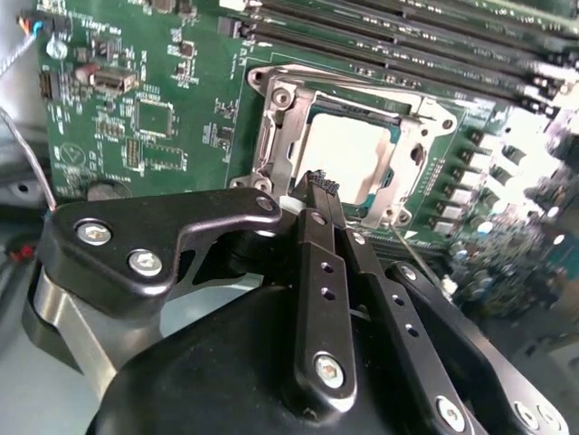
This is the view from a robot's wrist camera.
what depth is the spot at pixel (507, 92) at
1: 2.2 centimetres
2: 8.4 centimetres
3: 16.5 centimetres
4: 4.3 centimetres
3

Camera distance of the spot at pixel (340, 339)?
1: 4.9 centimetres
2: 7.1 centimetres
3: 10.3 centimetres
2

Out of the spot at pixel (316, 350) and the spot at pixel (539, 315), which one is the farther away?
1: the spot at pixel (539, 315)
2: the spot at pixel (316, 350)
1

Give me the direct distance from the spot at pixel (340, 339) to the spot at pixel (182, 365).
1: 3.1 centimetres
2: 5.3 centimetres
1

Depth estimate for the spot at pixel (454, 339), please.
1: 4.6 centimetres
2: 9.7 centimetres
2

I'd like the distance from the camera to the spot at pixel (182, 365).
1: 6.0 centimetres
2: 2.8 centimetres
1

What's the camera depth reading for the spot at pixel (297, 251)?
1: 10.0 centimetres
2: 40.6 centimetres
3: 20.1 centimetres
1

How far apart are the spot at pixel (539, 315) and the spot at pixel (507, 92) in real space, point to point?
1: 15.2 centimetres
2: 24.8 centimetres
1

